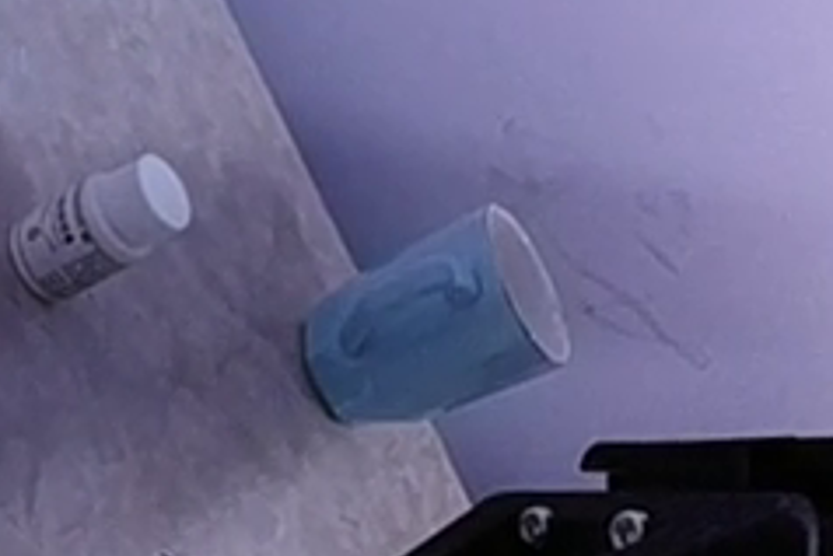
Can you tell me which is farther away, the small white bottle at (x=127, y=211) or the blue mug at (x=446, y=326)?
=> The blue mug
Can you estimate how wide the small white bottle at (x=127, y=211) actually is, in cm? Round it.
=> Approximately 3 cm
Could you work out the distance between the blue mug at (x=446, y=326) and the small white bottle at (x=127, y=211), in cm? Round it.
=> Approximately 19 cm
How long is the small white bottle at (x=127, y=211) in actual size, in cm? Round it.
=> Approximately 7 cm
